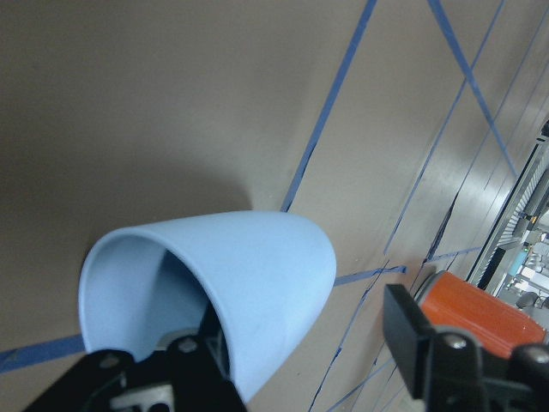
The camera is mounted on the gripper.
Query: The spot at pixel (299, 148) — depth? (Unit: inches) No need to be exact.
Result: Around 9 inches.
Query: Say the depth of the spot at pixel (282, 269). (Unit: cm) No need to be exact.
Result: Approximately 15 centimetres.
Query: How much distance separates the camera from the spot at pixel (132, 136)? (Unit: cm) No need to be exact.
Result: I'd say 15 centimetres.
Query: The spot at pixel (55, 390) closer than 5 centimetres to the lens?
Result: nope
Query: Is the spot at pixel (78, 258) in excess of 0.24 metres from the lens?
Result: nope
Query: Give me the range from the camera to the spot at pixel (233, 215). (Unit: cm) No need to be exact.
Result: Looks like 16 centimetres.
